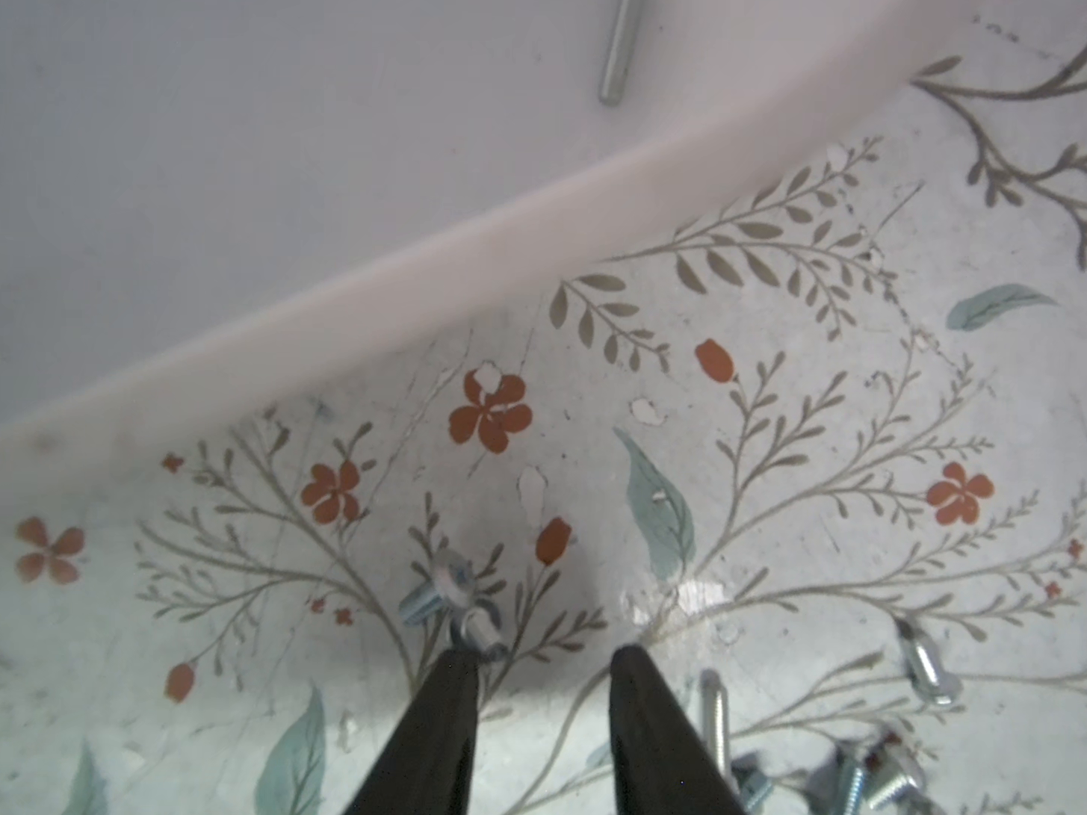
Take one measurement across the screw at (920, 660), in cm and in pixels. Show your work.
Physical span ≈ 2.2 cm
Edges: (895, 623), (950, 704)
Apparent span = √((950 − 895)² + (704 − 623)²) = 98 px
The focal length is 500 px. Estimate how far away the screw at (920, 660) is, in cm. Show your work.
Distance from the camera = focal length × physical span / apparent span = 500 × 2.2 / 98 = 11.2 cm
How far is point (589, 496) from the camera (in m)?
0.104
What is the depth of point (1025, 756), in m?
0.115
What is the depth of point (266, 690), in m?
0.103
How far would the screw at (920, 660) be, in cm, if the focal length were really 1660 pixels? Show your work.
Distance from the camera = focal length × physical span / apparent span = 1660 × 2.2 / 98 = 37.3 cm
